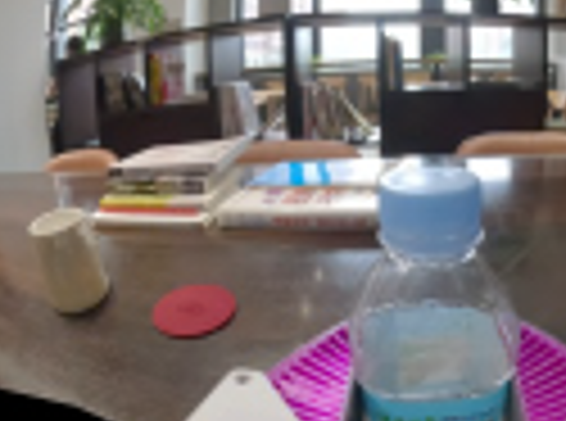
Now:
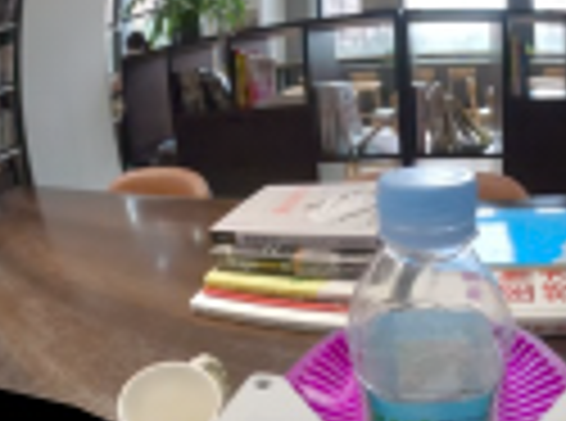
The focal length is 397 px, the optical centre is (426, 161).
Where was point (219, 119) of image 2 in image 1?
[135, 117]
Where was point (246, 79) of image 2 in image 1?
[159, 80]
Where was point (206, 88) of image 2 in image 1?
[126, 89]
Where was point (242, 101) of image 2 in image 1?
[155, 100]
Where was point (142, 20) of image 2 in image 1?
[75, 27]
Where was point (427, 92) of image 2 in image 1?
[314, 89]
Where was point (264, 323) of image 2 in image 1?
[136, 226]
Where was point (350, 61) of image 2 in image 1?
[266, 69]
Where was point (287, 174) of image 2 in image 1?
hidden
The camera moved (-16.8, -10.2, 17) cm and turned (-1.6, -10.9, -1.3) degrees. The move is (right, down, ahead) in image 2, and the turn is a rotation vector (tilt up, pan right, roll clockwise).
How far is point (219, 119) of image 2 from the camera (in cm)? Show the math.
Match in image 1: (135, 117)
Lens distortion: too large to triangulate
Depth by eye: about 154.8 cm
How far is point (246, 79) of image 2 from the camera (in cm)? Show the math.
Match in image 1: (159, 80)
Lens distortion: too large to triangulate
Depth by eye: about 154.4 cm
